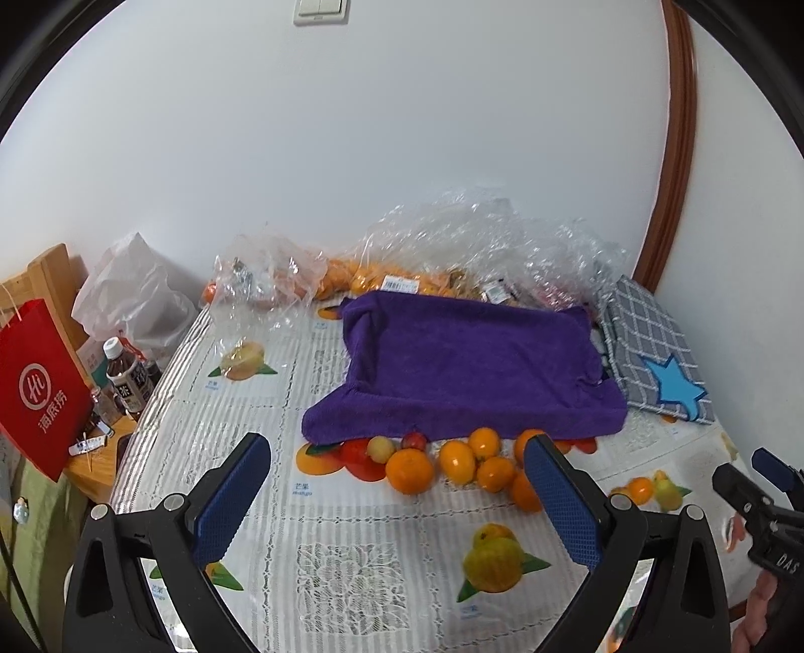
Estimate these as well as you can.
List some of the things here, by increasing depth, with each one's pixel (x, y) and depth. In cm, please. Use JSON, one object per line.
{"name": "orange fruit", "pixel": [640, 490], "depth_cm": 22.0}
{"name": "orange fruit", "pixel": [520, 491], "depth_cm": 22.9}
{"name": "orange fruit", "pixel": [410, 471], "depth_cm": 23.8}
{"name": "orange fruit", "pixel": [496, 473], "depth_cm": 24.1}
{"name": "orange fruit", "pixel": [457, 460], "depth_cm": 25.2}
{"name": "orange fruit", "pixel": [485, 442], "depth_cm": 26.7}
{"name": "orange fruit", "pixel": [520, 442], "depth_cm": 27.1}
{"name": "purple towel", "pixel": [439, 368], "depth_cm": 37.0}
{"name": "clear plastic bag", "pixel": [262, 282], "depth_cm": 38.6}
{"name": "gray checkered cloth", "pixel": [634, 327], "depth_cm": 43.8}
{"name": "clear plastic bag", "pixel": [474, 244], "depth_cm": 50.1}

